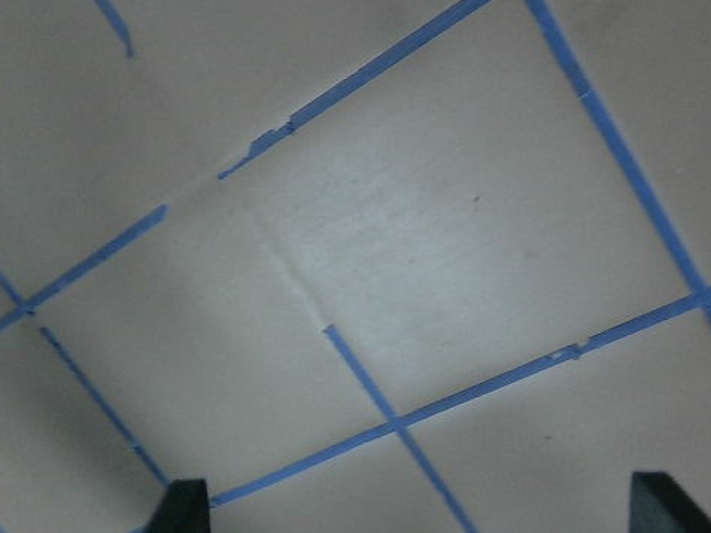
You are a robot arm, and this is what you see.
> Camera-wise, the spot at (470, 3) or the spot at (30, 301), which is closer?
spot at (470, 3)
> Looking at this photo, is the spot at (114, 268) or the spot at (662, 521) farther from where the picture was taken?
spot at (114, 268)
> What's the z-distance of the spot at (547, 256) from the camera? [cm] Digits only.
47.0
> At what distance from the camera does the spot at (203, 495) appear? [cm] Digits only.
14.5
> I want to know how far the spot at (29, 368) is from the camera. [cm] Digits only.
64.3
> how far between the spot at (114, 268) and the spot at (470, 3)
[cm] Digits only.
34.9
